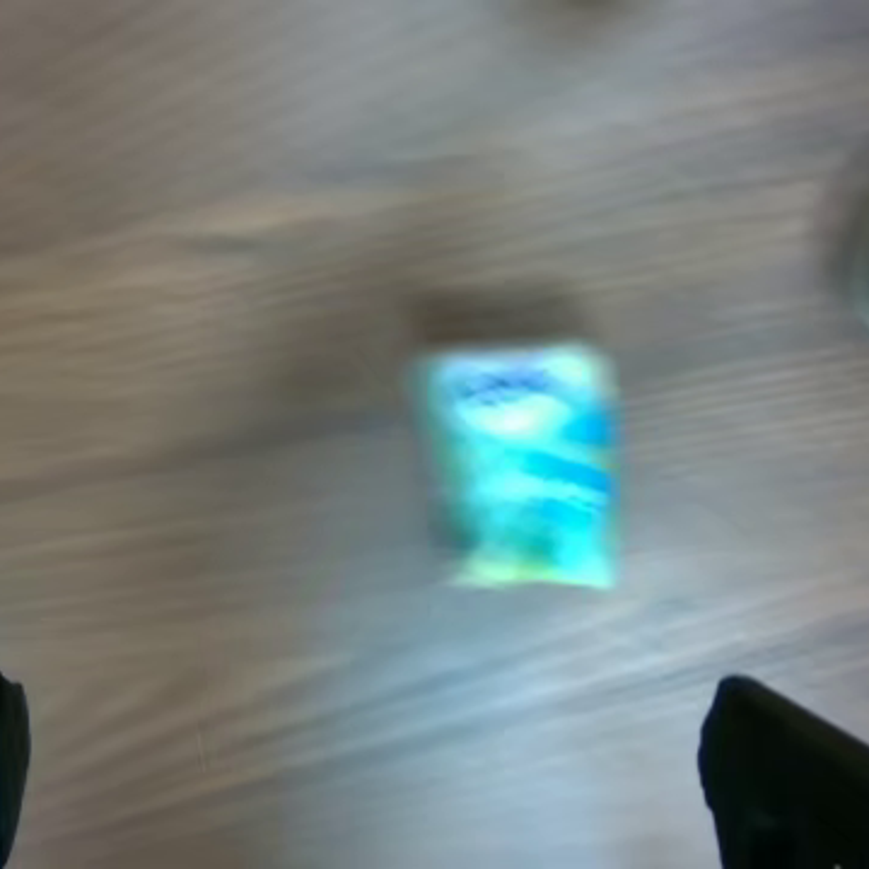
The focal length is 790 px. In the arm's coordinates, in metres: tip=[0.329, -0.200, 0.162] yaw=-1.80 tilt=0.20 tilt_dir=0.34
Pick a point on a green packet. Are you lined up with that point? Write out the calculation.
Green packet: at (512, 399)
Where the gripper would land: (407, 394)
Error right in the image ≈ 0.031 m
Error up in the image ≈ 0.006 m
Image right, in the arm's axes = (cos(yaw), sin(yaw)) = (cos(-1.80), sin(-1.80)) = (-0.227, -0.974)
Image up, in the arm's axes = (-sin(yaw), cos(yaw)) = (0.974, -0.227)
Move = error right × image right + error up × image up = 0.031 × (-0.227, -0.974) + 0.006 × (0.974, -0.227) = (-0.001, -0.032) m
New position = tip + move = (0.329, -0.200) + (-0.001, -0.032) = (0.328, -0.232) m
Length of the move = √((-0.001)² + (-0.032)²) = 0.032 m
Lined up (within 0.02 m)? 0.032 ≥ 0.02, so no
